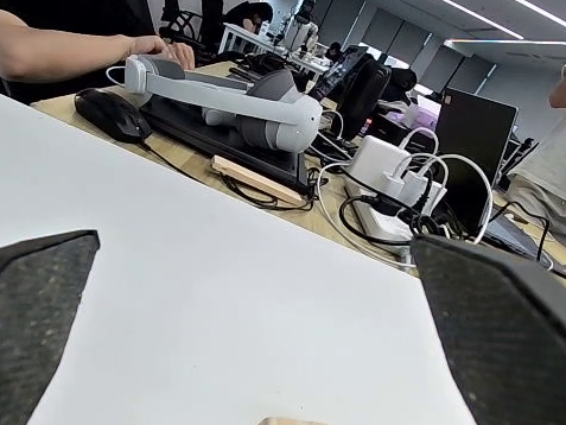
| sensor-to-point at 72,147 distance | 0.376 m |
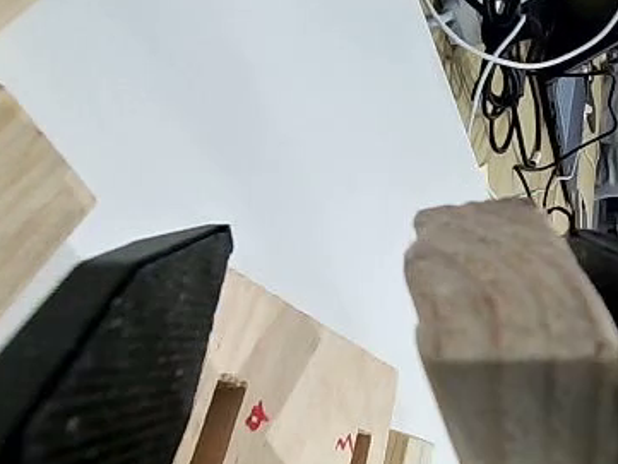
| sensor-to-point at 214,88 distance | 0.220 m |
